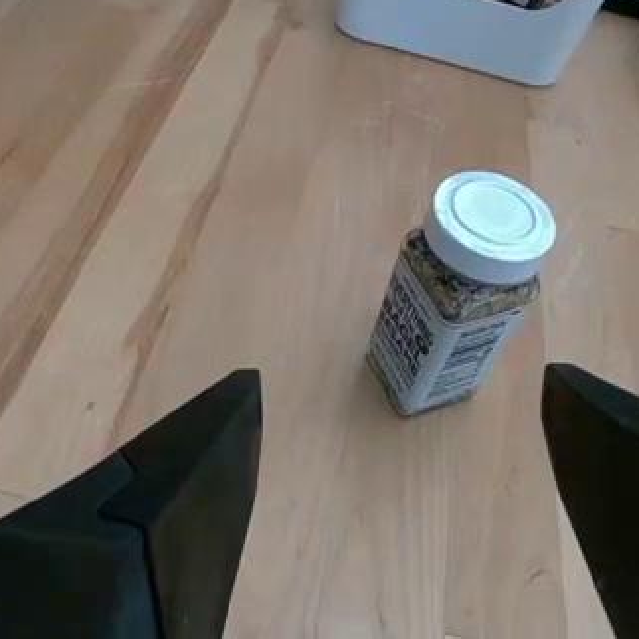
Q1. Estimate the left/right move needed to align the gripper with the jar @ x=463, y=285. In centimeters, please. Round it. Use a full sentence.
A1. Seen from the wrist camera, the jar @ x=463, y=285 is offset from the fingertips by 3 centimeters to the right.

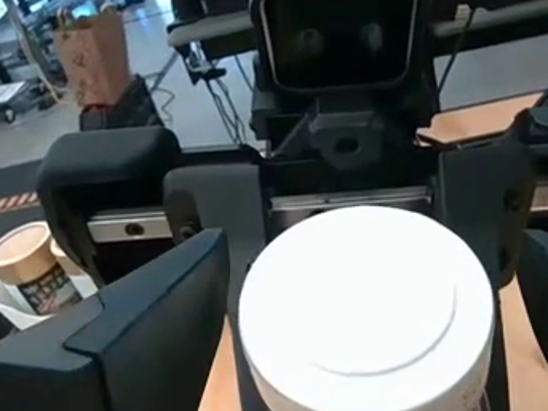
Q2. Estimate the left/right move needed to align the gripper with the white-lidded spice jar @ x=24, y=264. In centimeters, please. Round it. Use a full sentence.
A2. Seen from the wrist camera, the white-lidded spice jar @ x=24, y=264 is offset from the fingertips by 27 centimeters to the left.

